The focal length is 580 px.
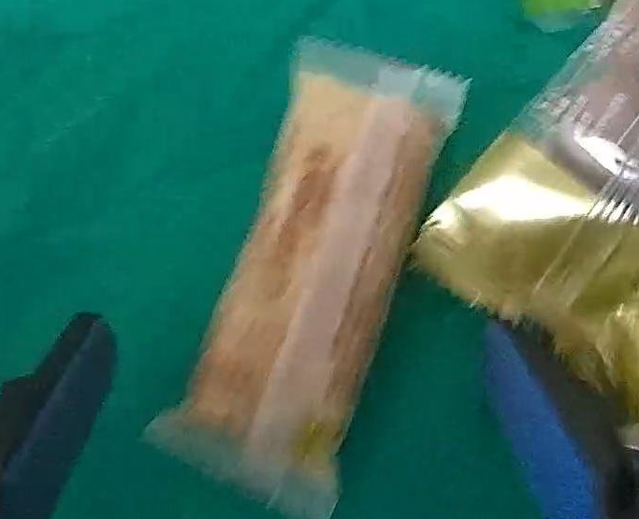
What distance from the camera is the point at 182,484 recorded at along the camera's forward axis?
0.13 metres

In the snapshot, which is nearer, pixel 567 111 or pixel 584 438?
pixel 584 438

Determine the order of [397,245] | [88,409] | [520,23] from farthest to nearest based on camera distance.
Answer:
[520,23] > [397,245] > [88,409]

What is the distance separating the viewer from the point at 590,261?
98 mm

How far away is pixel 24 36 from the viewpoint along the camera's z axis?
16.0cm

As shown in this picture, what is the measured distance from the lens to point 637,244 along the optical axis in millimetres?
93

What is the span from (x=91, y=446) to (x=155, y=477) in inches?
0.72

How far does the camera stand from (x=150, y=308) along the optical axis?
0.14 meters

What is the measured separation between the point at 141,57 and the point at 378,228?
0.09 metres

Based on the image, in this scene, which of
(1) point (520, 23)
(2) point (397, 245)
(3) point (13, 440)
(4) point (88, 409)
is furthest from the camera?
(1) point (520, 23)

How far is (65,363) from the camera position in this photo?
0.09 m

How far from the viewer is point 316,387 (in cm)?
11.7

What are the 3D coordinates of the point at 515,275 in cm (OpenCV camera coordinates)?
(3.8, 0.4, 10.8)

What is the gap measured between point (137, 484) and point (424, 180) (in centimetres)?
9.9

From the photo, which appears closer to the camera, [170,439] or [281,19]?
[170,439]

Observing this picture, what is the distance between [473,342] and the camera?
0.425ft

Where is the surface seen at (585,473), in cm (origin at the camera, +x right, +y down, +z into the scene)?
(3.7, 3.1, 7.1)

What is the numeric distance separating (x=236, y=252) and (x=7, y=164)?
0.08 m

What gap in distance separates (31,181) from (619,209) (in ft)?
0.48

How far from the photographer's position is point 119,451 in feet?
0.42

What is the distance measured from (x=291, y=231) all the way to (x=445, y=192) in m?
0.04

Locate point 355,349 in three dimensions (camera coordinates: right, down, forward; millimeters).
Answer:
(7, 19, 119)

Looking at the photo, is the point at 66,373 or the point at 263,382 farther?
the point at 263,382
